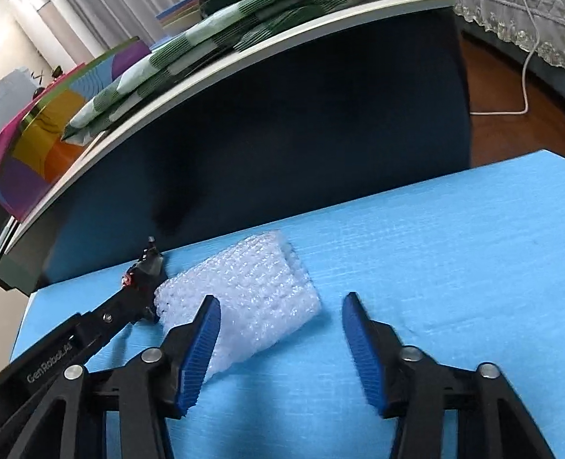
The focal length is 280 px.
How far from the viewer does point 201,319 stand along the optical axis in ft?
0.320

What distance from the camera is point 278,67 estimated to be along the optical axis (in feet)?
0.345

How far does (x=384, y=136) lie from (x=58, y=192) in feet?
0.772

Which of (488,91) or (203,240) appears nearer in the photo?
(203,240)

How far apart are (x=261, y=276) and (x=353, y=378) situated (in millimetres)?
63

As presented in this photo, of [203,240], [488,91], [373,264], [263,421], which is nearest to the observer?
[263,421]

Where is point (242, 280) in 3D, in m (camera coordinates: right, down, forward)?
(-0.020, 0.025, 0.135)

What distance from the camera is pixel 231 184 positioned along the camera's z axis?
160 millimetres

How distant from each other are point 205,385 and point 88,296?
0.204m

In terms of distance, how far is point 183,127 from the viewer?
131 millimetres

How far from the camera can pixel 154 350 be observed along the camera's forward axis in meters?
0.076

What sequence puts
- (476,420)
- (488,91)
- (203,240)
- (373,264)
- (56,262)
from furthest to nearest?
(488,91), (56,262), (203,240), (373,264), (476,420)

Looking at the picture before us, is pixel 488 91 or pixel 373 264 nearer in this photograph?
pixel 373 264

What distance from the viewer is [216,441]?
0.106m

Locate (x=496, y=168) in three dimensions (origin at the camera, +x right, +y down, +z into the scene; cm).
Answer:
(12.1, -3.5, 12.2)

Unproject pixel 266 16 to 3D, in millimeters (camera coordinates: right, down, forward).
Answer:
(-7, -98, 101)

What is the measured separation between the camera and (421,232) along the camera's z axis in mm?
127

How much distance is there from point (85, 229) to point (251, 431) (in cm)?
21.4

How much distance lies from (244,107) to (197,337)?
10.0cm

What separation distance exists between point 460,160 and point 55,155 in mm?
322

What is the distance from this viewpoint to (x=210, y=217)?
183mm

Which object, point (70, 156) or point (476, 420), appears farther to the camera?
point (70, 156)

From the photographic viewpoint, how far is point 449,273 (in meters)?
0.109
